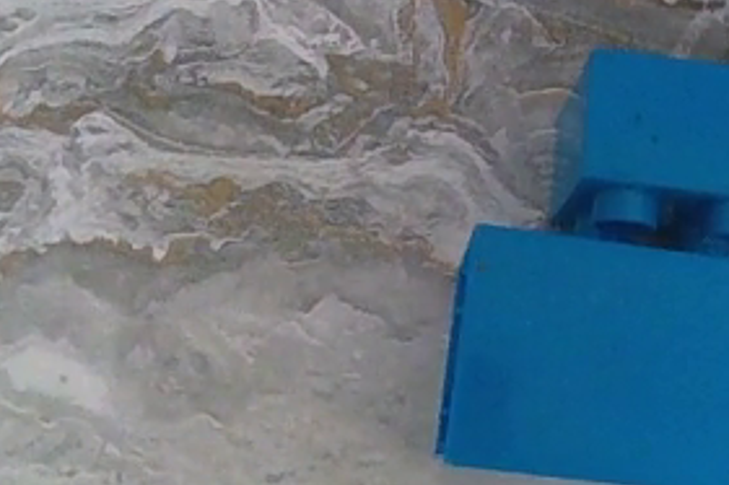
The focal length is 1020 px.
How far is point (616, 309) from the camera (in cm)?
13.6
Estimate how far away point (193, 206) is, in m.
0.163
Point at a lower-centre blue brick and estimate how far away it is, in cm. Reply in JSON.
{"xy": [600, 354], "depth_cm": 13.4}
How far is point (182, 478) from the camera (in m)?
0.154
